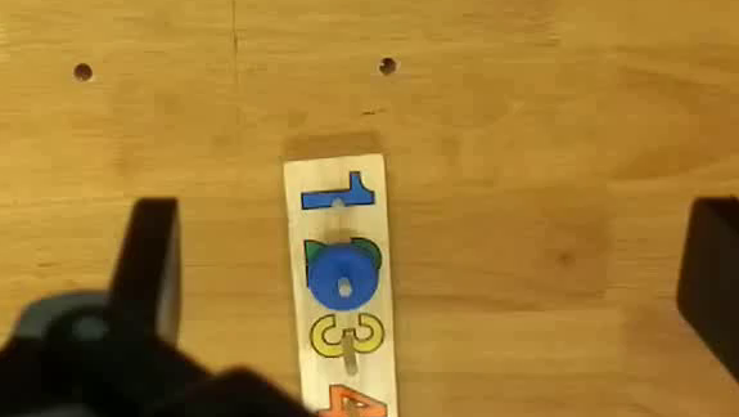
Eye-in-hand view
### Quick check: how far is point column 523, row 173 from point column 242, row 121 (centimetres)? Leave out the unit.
15.5

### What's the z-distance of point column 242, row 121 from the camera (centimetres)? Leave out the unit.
49.6

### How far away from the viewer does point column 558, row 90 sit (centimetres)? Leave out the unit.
50.8

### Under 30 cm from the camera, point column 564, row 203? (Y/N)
N

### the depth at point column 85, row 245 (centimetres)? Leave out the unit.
51.3

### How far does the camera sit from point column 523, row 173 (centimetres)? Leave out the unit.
52.2

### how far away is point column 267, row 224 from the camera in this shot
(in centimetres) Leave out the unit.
51.9

